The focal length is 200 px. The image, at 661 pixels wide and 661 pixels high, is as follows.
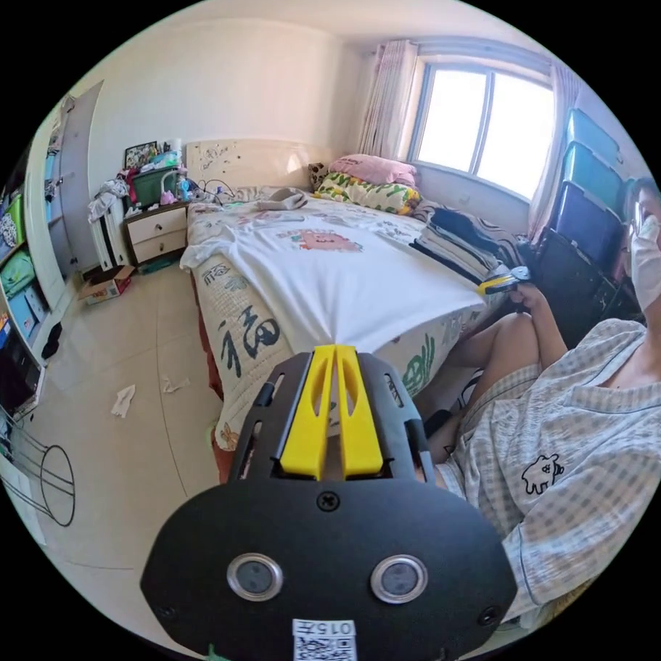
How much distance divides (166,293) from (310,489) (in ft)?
5.667

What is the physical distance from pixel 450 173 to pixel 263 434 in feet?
8.467

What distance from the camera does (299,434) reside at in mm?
68

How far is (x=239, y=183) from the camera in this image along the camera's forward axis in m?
1.852

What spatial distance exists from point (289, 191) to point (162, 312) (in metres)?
1.139

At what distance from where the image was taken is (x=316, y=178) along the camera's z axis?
2.164m

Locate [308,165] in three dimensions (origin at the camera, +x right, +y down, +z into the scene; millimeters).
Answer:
(-310, -2217, 2196)

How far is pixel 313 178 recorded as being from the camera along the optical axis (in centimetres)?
220.5

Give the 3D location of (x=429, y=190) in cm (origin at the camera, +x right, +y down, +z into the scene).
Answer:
(104.1, -151.2, 172.3)

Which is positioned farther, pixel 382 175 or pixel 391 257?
pixel 382 175

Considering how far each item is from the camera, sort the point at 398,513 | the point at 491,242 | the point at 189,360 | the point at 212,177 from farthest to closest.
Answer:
the point at 212,177 > the point at 189,360 > the point at 491,242 > the point at 398,513

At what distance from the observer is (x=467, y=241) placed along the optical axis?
625 mm

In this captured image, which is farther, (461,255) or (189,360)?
(189,360)

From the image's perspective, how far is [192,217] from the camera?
3.446 ft

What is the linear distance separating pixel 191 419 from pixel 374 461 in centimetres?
87.9

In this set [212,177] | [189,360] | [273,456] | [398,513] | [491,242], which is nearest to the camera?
[398,513]

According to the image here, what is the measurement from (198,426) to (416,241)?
3.758 feet

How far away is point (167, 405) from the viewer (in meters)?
0.665

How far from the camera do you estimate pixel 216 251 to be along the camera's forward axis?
0.505 metres

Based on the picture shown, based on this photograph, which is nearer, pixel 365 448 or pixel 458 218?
pixel 365 448

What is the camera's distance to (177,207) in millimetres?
1281

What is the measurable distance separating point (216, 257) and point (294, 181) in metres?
2.460

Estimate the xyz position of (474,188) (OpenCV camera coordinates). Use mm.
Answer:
(1420, -1440, 1415)
